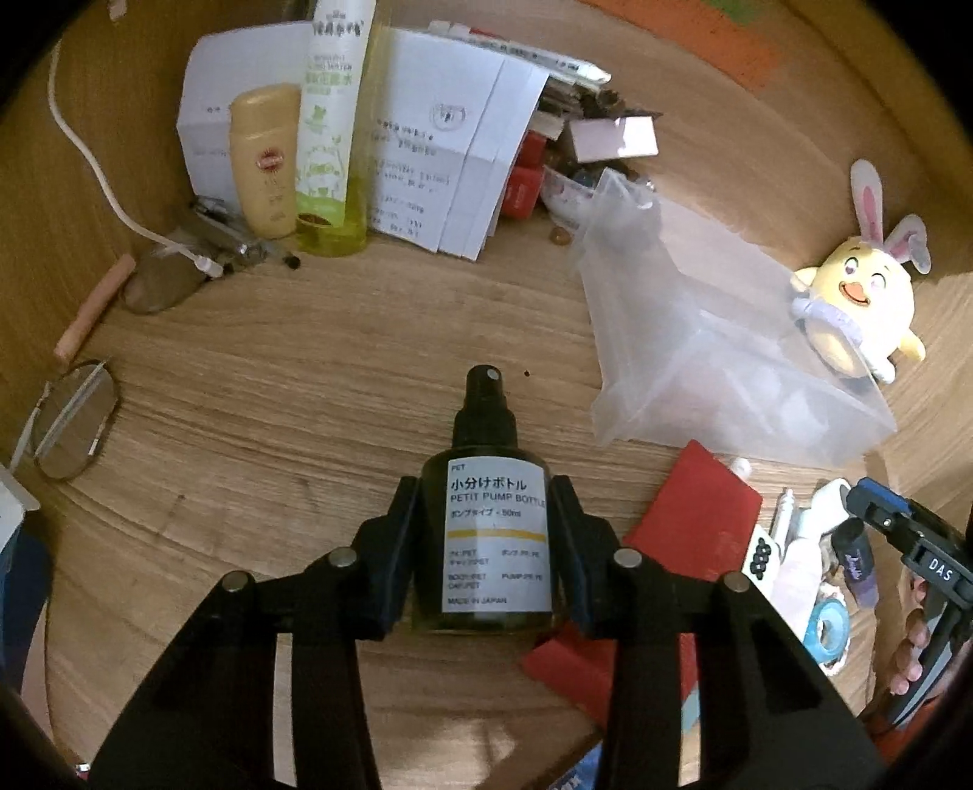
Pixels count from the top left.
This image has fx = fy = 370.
Please say whether the dark pump bottle located at x=484, y=574 appears left or right of the tall yellow bottle located at x=335, y=103 in the photo. -> right
Is the dark pump bottle located at x=484, y=574 narrow enough to fit between gripper fingers that open to 0.7 inches? -> nope
Is the tall yellow bottle located at x=335, y=103 farther from or closer to the camera than the dark pump bottle located at x=484, y=574? State which. -> farther
